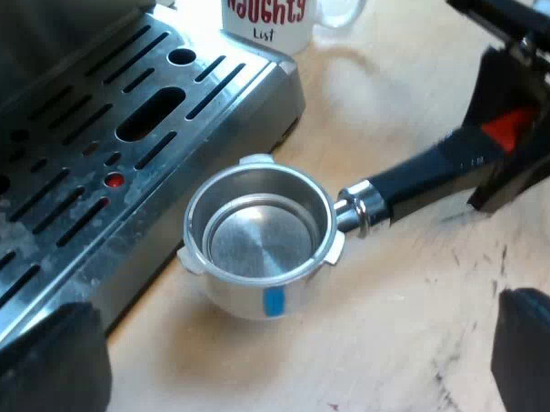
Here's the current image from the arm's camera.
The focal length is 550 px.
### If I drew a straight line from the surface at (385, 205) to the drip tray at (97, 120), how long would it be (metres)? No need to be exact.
0.18 m

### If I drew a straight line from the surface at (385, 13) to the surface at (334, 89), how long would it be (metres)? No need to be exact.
0.13 m

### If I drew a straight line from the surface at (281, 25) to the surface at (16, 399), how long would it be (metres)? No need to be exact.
0.41 m

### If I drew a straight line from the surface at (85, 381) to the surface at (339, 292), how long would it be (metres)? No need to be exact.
0.23 m

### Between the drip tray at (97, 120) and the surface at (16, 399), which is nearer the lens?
The surface at (16, 399)

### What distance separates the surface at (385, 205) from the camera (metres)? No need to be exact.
0.25 m

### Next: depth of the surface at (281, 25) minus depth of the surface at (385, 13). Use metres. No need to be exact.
-0.08 m

